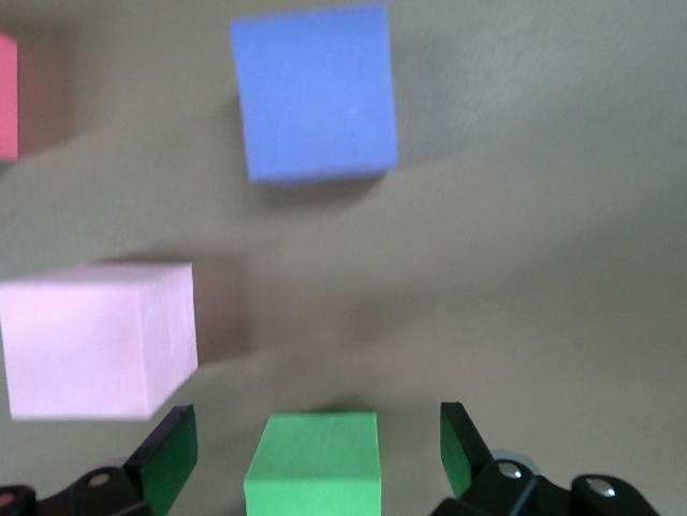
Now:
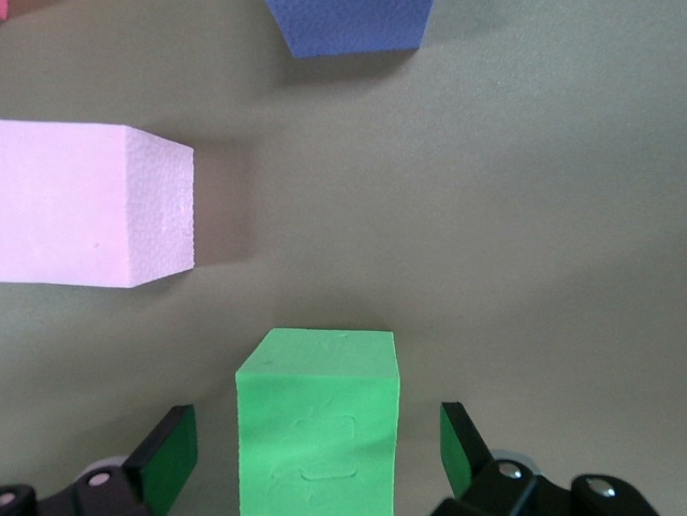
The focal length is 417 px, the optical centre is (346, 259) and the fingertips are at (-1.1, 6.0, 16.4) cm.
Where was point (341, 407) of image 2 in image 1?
[334, 505]
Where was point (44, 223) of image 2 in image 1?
[72, 368]
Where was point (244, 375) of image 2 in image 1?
[250, 484]
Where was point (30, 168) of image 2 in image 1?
[57, 324]
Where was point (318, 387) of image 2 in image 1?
[313, 491]
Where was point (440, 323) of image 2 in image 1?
[418, 402]
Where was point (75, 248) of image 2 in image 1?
[100, 387]
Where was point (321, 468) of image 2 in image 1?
out of view
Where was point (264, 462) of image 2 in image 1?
out of view
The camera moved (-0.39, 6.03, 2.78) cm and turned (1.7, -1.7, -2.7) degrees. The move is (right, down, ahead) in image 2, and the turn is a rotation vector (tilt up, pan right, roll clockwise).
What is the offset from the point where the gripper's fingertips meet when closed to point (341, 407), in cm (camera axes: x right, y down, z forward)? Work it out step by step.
Same point in image 1: (334, 505)
Lens distortion: small
Without the rotation = (334, 505) rotated by (-1.7, 1.7, 2.7) degrees = (334, 521)
Disparity in y = 521 - 407 = 114 px
Pixels from centre = 521 - 259 = 262 px
Depth = (focal length · move down - pixels from centre · move ahead) / disparity = (417 · 6.03 - 262 · 2.78) / 114 = (2514.51 - 728.36) / 114 = 1786.15 / 114 = 15.7 cm
Right of the camera = (x - centre x) · depth / focal length = (341 - 346) · 15.7 / 417 = -0.2 cm
Down from the camera = (y - centre y) · depth / focal length = (407 - 259) · 15.7 / 417 = 5.6 cm
From the fingertips = (right, down, depth) - fingertips = (-0.2, 5.6, 15.7) - (-1.1, 6.0, 16.4) = (0.9, -0.4, -0.7) cm
Would the fingertips close on that exact spot? yes
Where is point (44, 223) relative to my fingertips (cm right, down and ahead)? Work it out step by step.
Same point in image 1: (72, 368)
Lens distortion: small
Without the rotation = (72, 368) rotated by (-1.7, 1.7, 2.7) degrees = (82, 366)
Disparity in y = 366 - 223 = 143 px
Pixels from centre = 366 - 259 = 107 px
Depth = (focal length · move down - pixels from centre · move ahead) / disparity = (417 · 6.03 - 107 · 2.78) / 143 = (2514.51 - 297.46) / 143 = 2217.05 / 143 = 15.5 cm
Right of the camera ≈ -11.4 cm
Down from the camera ≈ -1.4 cm
From the fingertips = (right, down, depth) - fingertips = (-11.4, -1.4, 15.5) - (-1.1, 6.0, 16.4) = (-10.3, -7.4, -0.9) cm
Would the fingertips close on that exact spot? no
